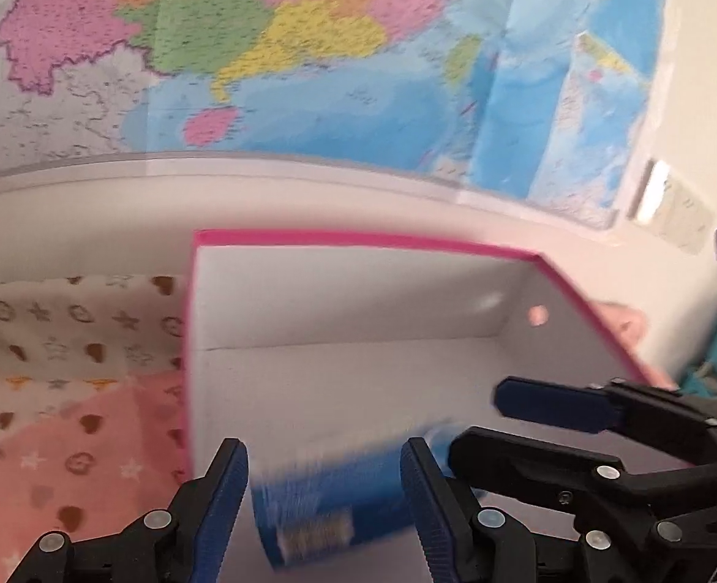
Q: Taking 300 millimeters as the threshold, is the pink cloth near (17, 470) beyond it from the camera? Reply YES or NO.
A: NO
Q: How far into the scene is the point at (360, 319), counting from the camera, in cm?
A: 30.5 centimeters
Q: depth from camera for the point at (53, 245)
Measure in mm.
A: 231 millimeters
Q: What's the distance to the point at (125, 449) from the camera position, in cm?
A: 19.5 centimeters
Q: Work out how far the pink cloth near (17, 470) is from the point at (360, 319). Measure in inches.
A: 11.3 inches
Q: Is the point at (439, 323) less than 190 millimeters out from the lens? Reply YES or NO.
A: NO
